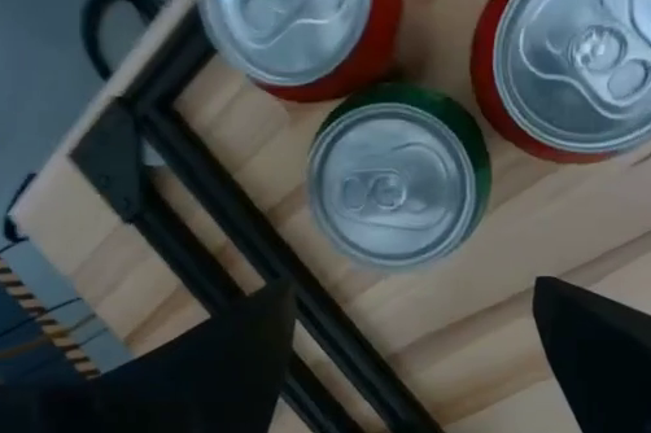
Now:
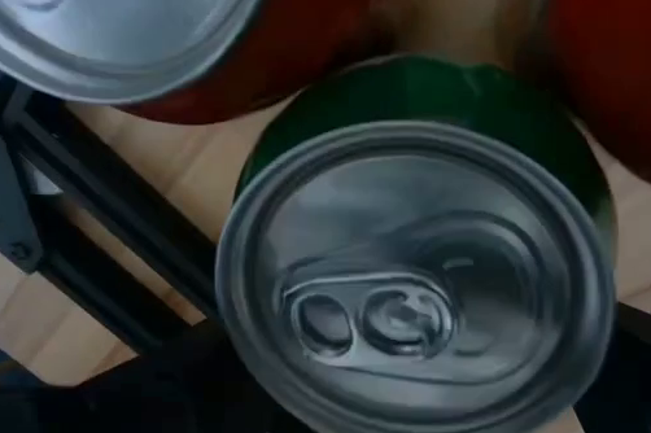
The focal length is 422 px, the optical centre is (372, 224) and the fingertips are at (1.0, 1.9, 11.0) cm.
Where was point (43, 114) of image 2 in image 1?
[162, 109]
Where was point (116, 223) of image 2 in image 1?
[197, 189]
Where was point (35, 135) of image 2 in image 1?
[155, 122]
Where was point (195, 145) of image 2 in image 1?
[263, 139]
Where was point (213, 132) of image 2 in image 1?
[276, 131]
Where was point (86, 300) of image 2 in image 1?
[165, 246]
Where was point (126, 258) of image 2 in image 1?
[195, 220]
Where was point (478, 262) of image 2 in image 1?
[420, 168]
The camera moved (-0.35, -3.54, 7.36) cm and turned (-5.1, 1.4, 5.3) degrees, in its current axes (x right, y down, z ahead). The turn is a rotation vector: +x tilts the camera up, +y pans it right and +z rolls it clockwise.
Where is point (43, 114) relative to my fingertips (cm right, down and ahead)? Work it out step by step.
In image 1: (162, 109)
Lens distortion: small
Corrected for the turn = (162, 109) rotated by (5.1, -1.4, -5.3) degrees = (131, 87)
Disparity in x = 131 - 43 = 88 px
Pixels from centre = 131 - 372 = -241 px
Depth = (focal length * move right - pixels from centre * move ahead) / disparity = (422 * (-0.35) - (-241) * 7.36) / 88 = (-147.7 - (-1773.76)) / 88 = 1626.06 / 88 = 18.5 cm
Right of the camera ~ -14.7 cm
Down from the camera ~ -4.9 cm
Offset = (right, down, depth) - fingertips = (-14.7, -4.9, 18.5) - (1.0, 1.9, 11.0) = (-15.7, -6.8, 7.5) cm
Is that point where the fingertips would close? no
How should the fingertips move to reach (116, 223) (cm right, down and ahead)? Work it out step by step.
In image 1: (197, 189)
Lens distortion: small
Corrected for the turn = (197, 189) rotated by (5.1, -1.4, -5.3) degrees = (179, 168)
Disparity in x = 179 - 116 = 63 px
Pixels from centre = 179 - 372 = -193 px
Depth = (focal length * move right - pixels from centre * move ahead) / disparity = (422 * (-0.35) - (-193) * 7.36) / 63 = (-147.7 - (-1420.48)) / 63 = 1272.78 / 63 = 20.2 cm
Right of the camera ~ -12.4 cm
Down from the camera ~ -0.1 cm
Offset = (right, down, depth) - fingertips = (-12.4, -0.1, 20.2) - (1.0, 1.9, 11.0) = (-13.4, -2.0, 9.2) cm
Is that point where the fingertips would close? no
